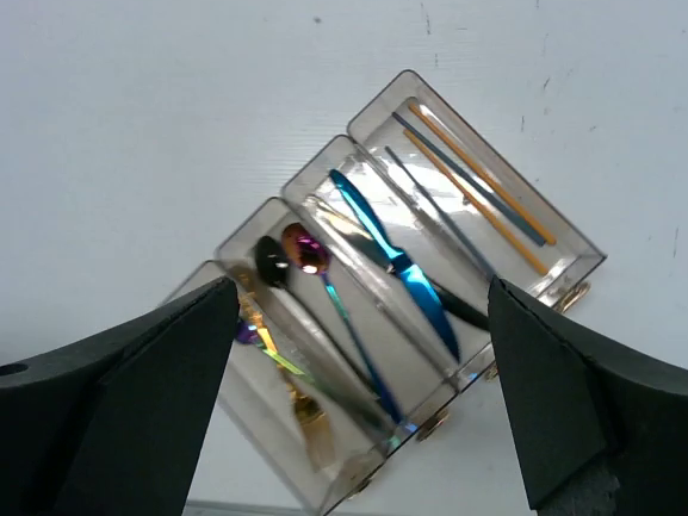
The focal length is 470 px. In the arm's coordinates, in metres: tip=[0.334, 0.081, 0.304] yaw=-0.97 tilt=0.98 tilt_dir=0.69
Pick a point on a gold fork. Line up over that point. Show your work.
Gold fork: pixel (301, 406)
Where the gripper would land: (414, 281)
Error right in the picture ≈ -0.108 m
Error up in the picture ≈ -0.122 m
Picture right, in the arm's axes = (cos(yaw), sin(yaw)) = (cos(-0.97), sin(-0.97)) = (0.565, -0.825)
Picture up, in the arm's axes = (-sin(yaw), cos(yaw)) = (0.825, 0.565)
Move = error right × picture right + error up × picture up = -0.108 × (0.565, -0.825) + (-0.122) × (0.825, 0.565) = (-0.162, 0.020) m
Goal = tip + move = (0.334, 0.081) + (-0.162, 0.020) = (0.172, 0.101) m
Distance to move = √((-0.162)² + 0.020²) = 0.163 m
Lined up already (within 0.02 m)? 0.163 ≥ 0.02, so no
